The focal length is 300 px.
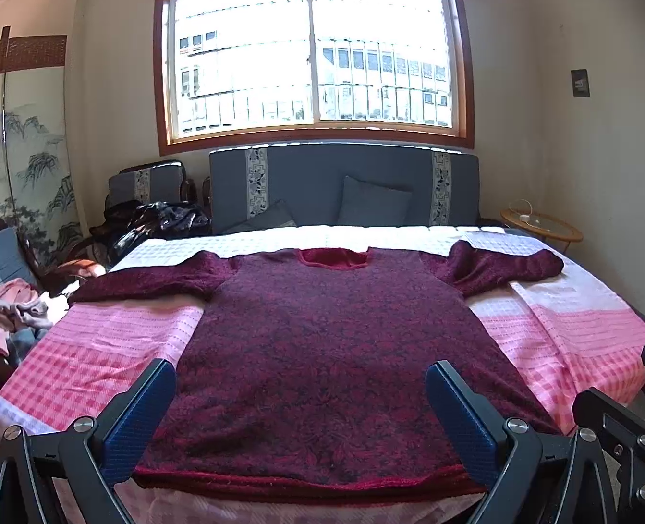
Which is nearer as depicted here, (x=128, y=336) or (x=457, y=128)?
(x=128, y=336)

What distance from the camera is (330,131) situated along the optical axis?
1.577 m

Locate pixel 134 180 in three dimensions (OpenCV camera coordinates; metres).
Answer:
(-1.104, -0.499, 1.459)

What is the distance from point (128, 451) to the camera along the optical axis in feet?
0.196

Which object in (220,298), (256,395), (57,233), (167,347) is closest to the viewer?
(256,395)

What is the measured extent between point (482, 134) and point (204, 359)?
1951 millimetres

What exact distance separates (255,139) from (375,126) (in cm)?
71.6

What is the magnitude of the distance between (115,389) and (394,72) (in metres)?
2.081

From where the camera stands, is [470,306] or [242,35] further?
[242,35]

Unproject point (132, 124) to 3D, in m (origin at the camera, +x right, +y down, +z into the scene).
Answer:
(-1.168, -0.890, 1.440)

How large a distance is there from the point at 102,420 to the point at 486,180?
204.2 centimetres

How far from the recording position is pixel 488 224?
1.390 m

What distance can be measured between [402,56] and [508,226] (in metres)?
1.276

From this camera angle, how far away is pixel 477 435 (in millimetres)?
66

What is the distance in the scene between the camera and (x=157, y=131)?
1.502m

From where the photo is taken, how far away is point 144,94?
4.541 feet

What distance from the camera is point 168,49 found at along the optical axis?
1370 mm

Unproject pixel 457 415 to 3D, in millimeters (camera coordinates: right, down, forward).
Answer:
(45, 49, 80)

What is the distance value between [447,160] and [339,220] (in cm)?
71.1

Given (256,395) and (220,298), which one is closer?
(256,395)

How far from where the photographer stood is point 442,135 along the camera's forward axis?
158.8 cm

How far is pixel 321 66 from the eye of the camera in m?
1.568

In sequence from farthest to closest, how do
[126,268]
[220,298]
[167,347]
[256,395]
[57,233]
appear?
[57,233] → [126,268] → [220,298] → [167,347] → [256,395]
